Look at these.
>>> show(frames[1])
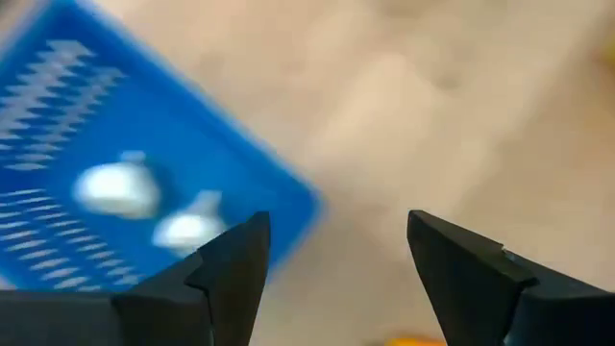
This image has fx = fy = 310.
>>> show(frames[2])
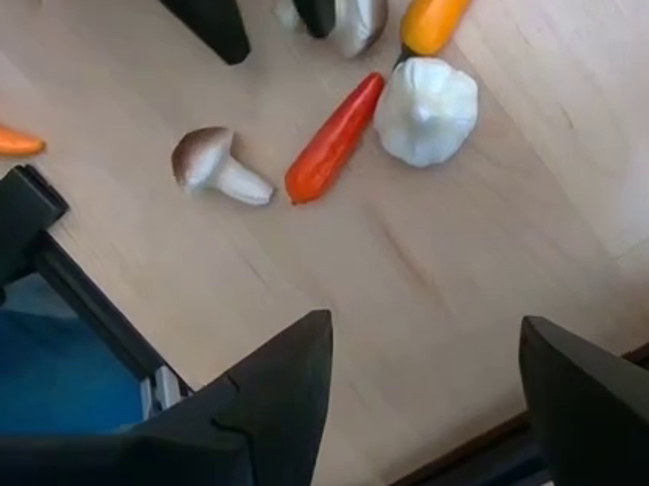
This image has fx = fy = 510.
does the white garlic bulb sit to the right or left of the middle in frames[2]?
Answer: right
